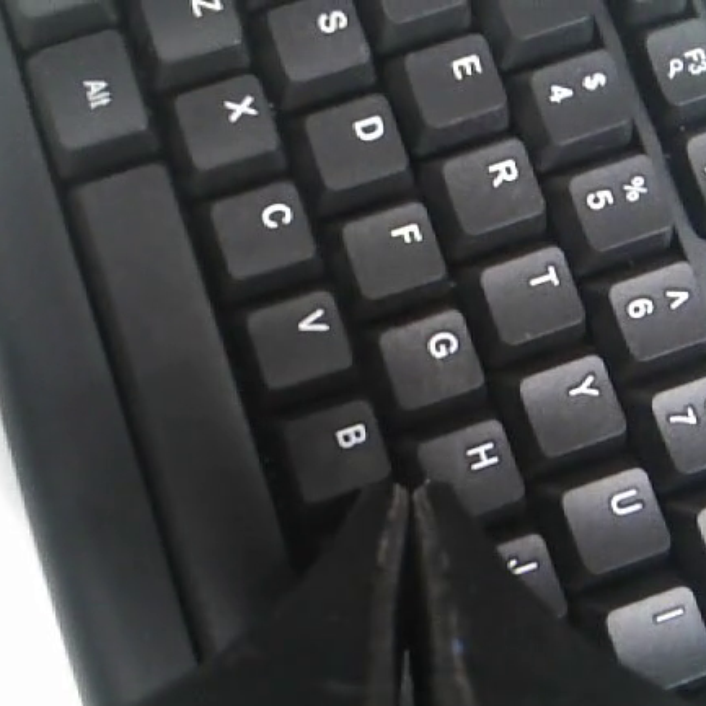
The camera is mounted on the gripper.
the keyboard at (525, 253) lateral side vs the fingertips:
right
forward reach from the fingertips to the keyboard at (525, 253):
3 centimeters
